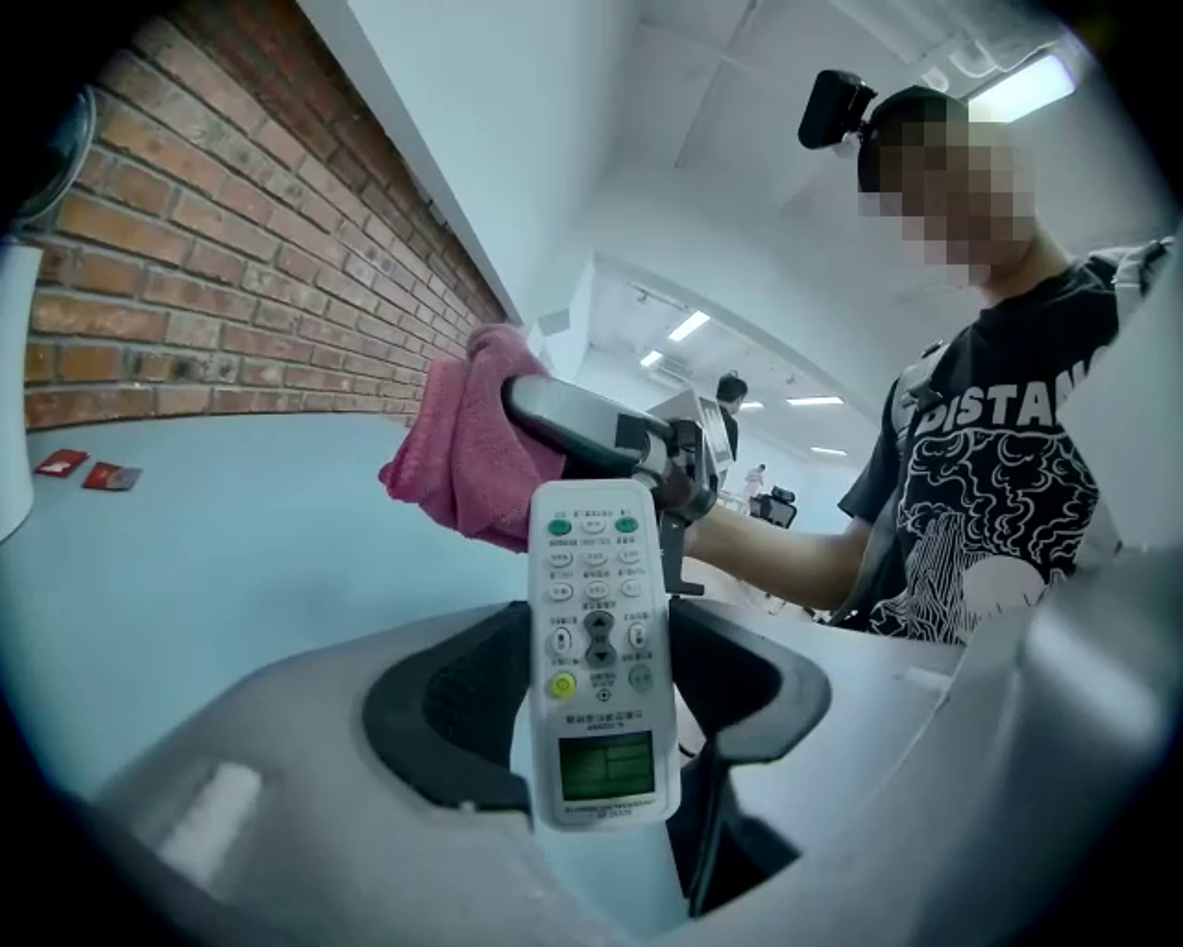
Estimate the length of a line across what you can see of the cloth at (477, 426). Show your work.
Actual span ≈ 6.7 cm
Edge pixels: (422, 400), (564, 467)
Apparent span = √((564 - 422)² + (467 - 400)²) = 157 px
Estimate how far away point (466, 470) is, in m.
0.095
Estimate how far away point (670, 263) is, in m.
1.689
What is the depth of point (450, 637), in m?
0.070
